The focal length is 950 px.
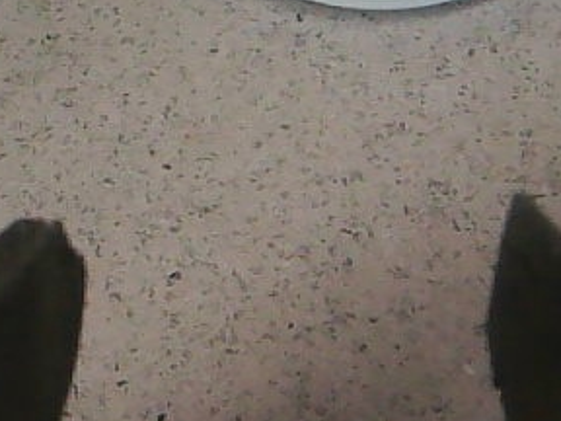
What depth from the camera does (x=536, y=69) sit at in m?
0.322

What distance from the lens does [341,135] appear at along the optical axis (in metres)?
0.317

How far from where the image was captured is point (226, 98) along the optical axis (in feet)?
1.065

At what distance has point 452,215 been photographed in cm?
30.4

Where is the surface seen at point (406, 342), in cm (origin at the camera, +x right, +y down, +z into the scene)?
(3.7, 3.8, 29.0)

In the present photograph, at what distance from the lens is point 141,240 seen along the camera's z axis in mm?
307

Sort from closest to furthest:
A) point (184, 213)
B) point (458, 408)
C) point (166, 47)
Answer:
point (458, 408)
point (184, 213)
point (166, 47)

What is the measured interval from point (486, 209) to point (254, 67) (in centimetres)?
9.2

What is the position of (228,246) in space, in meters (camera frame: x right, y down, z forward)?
(-0.016, 0.011, 0.304)

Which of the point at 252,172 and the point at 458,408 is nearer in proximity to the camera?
the point at 458,408

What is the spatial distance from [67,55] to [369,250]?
12.8 cm

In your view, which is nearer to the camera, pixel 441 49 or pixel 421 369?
pixel 421 369

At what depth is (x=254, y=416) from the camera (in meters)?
0.284

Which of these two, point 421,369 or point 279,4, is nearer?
point 421,369

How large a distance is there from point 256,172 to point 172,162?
0.092 ft

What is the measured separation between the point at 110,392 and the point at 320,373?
61 millimetres

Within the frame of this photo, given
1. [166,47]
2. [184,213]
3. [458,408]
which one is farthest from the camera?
[166,47]

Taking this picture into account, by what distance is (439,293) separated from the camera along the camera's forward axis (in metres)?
0.294

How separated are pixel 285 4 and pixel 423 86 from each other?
5.9 centimetres

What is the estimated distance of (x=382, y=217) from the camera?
305mm

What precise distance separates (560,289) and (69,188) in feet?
0.773

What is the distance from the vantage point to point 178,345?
294 millimetres

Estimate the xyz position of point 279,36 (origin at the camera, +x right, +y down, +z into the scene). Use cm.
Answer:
(0.0, -6.1, 33.3)
